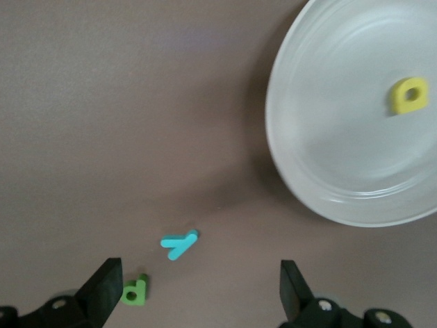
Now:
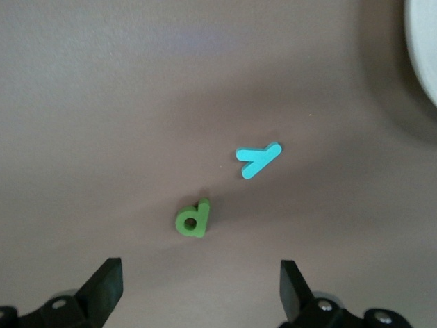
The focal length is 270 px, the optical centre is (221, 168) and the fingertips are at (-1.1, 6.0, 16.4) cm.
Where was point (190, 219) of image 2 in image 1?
[131, 293]
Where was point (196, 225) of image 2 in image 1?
[137, 297]
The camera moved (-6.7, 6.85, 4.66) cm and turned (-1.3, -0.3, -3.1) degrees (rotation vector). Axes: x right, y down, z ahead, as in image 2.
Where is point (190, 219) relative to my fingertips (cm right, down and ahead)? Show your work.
In image 1: (131, 293)
Lens distortion: small
Corrected for the turn = (131, 293) rotated by (1.3, 0.3, 3.1) degrees = (127, 280)
Shift in x = 127 - 190 = -63 px
Pixels from centre = 127 - 221 = -94 px
Depth = (focal length × move right - pixels from centre × move ahead) / shift = (270 × (-6.7) - (-94) × 4.66) / (-63) = (-1809 - (-438.04)) / (-63) = -1370.96 / (-63) = 21.8 cm
Right of the camera = (x - centre x) × depth / focal length = (190 - 221) × 21.8 / 270 = -2.5 cm
Down from the camera = (y - centre y) × depth / focal length = (219 - 168) × 21.8 / 270 = 4.1 cm
Offset = (right, down, depth) - fingertips = (-2.5, 4.1, 21.8) - (-1.1, 6.0, 16.4) = (-1.4, -1.9, 5.4) cm
Between the fingers? no
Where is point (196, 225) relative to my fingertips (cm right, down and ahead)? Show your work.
In image 1: (137, 297)
Lens distortion: small
Corrected for the turn = (137, 297) rotated by (1.3, 0.3, 3.1) degrees = (133, 285)
Shift in x = 133 - 196 = -63 px
Pixels from centre = 133 - 221 = -88 px
Depth = (focal length × move right - pixels from centre × move ahead) / shift = (270 × (-6.7) - (-88) × 4.66) / (-63) = (-1809 - (-410.08)) / (-63) = -1398.92 / (-63) = 22.2 cm
Right of the camera = (x - centre x) × depth / focal length = (196 - 221) × 22.2 / 270 = -2.1 cm
Down from the camera = (y - centre y) × depth / focal length = (225 - 168) × 22.2 / 270 = 4.7 cm
Offset = (right, down, depth) - fingertips = (-2.1, 4.7, 22.2) - (-1.1, 6.0, 16.4) = (-1.0, -1.3, 5.8) cm
Between the fingers? no
